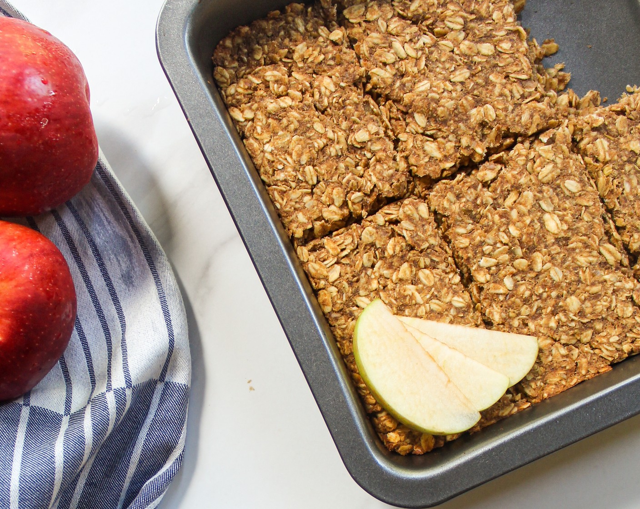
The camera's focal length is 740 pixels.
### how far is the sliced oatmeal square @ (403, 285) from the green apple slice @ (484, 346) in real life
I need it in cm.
Approximately 4 centimeters

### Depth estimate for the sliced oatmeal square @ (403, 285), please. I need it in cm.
Approximately 32 centimeters

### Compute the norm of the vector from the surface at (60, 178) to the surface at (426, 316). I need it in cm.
Approximately 17 centimeters

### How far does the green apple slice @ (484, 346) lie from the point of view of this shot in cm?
Approximately 31 centimeters

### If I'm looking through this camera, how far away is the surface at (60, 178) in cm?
Approximately 32 centimeters

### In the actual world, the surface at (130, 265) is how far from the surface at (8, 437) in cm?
Approximately 9 centimeters

